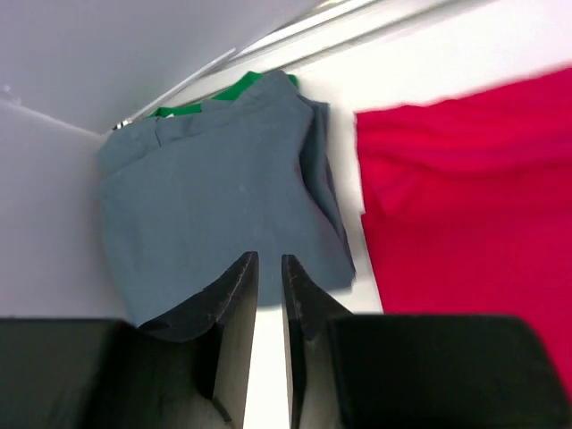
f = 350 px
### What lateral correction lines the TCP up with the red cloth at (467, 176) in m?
It's 0.165 metres to the right.

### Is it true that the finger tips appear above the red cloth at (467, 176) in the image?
No.

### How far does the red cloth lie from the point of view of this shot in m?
The camera is 0.300 metres from the red cloth.

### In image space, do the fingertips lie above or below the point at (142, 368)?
In the picture, the fingertips are above the point at (142, 368).

